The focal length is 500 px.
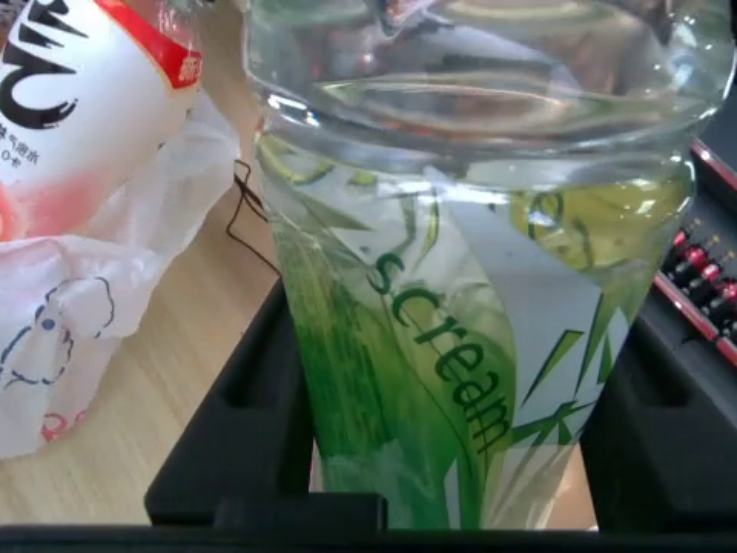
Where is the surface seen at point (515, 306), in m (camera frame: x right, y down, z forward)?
(0.020, 0.004, 0.066)

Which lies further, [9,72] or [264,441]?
[9,72]

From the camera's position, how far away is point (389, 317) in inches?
2.73

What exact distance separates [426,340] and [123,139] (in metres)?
0.191

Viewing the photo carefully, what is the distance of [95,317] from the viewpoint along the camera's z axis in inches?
9.60

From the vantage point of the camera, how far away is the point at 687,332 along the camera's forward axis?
1.766 m

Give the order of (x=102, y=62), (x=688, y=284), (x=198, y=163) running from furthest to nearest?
1. (x=688, y=284)
2. (x=198, y=163)
3. (x=102, y=62)

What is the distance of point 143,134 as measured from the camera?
0.712ft

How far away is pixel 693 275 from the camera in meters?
1.657

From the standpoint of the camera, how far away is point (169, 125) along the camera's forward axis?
0.223 m

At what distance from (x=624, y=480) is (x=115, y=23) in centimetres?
21.2

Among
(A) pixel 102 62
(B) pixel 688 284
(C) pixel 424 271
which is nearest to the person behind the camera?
(C) pixel 424 271

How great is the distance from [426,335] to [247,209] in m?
0.519

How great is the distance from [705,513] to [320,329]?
57 millimetres

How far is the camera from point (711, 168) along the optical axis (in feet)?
5.523

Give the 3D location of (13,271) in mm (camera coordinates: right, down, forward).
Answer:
(-146, -2, 217)

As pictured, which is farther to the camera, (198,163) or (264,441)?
(198,163)

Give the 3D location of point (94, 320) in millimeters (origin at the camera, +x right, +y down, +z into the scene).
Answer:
(-127, 20, 244)

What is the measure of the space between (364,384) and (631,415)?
0.040 m

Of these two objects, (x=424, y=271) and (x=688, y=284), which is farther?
(x=688, y=284)

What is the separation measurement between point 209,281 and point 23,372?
218 millimetres

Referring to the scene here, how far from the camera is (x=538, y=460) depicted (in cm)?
8.3

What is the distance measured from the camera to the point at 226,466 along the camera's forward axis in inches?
2.78
